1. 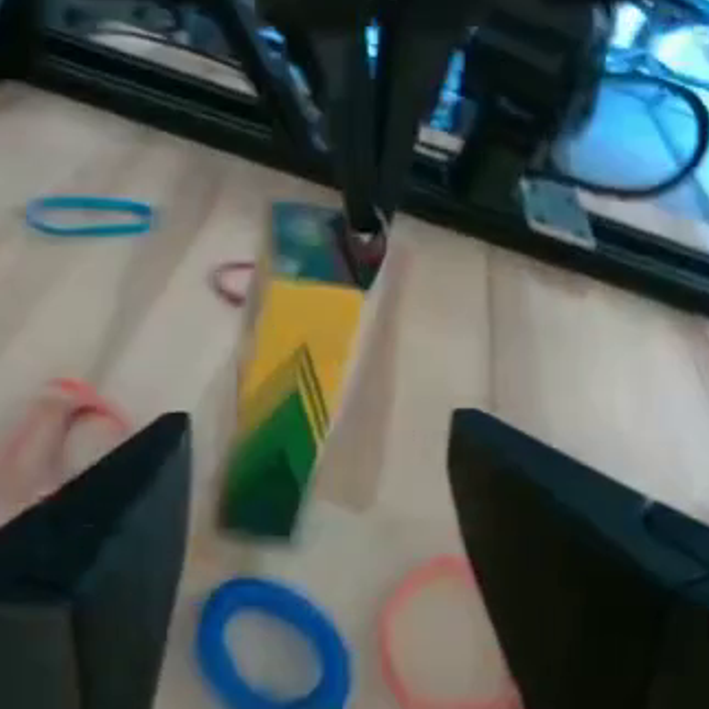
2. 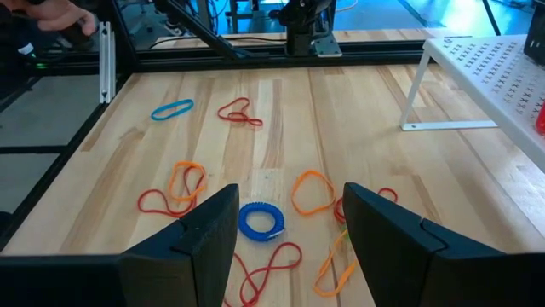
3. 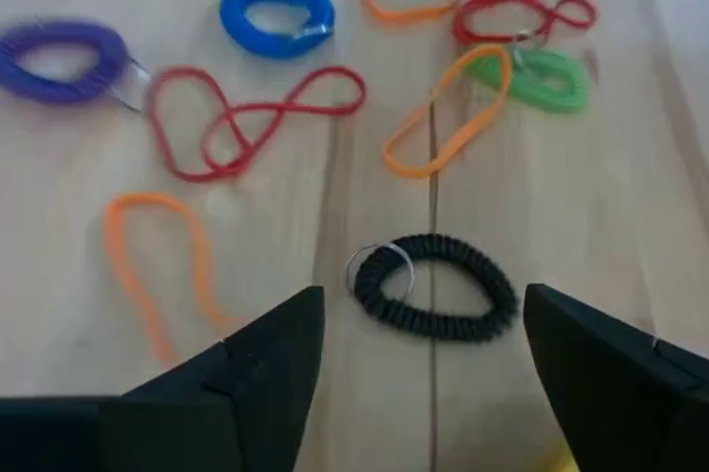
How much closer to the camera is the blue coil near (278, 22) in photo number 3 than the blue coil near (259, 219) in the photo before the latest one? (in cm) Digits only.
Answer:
11.6
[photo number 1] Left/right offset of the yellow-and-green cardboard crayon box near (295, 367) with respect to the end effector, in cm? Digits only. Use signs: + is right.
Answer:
-0.3
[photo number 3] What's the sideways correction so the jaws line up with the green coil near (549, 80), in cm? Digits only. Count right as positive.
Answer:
6.5
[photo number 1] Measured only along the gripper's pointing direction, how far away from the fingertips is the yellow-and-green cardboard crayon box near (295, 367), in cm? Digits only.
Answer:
9.8
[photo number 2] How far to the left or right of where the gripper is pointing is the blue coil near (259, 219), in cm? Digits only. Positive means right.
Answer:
-2.4
